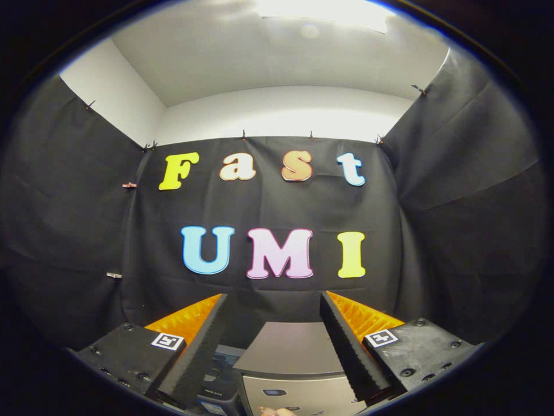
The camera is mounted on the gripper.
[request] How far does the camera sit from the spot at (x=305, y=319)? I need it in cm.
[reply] 83.1 cm
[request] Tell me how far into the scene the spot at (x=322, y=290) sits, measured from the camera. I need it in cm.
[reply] 90.6 cm
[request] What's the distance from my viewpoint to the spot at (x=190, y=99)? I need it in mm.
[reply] 2091 mm
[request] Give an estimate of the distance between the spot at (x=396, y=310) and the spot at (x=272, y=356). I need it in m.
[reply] 0.920 m
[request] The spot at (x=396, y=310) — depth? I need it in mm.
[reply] 783 mm
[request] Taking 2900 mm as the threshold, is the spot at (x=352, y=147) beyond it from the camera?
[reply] no
